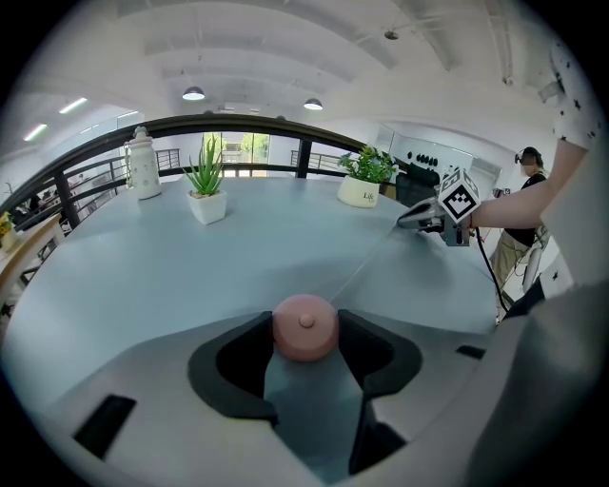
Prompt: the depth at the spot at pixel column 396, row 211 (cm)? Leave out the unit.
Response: 46.1

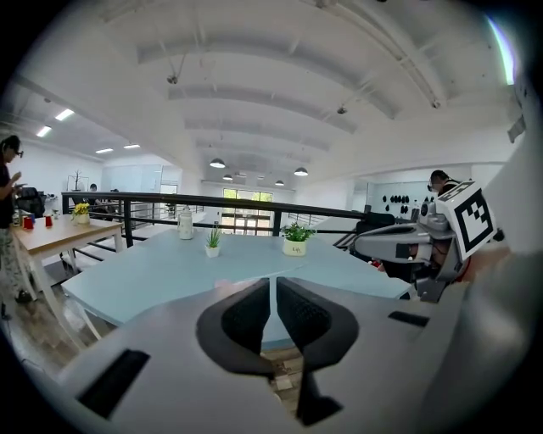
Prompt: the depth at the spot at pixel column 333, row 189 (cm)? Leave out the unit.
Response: 479.5

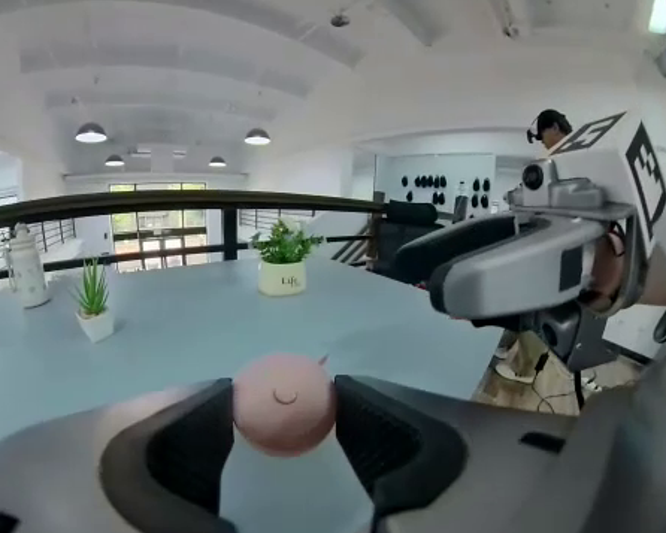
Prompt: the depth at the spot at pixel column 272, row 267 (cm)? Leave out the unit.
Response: 50.4

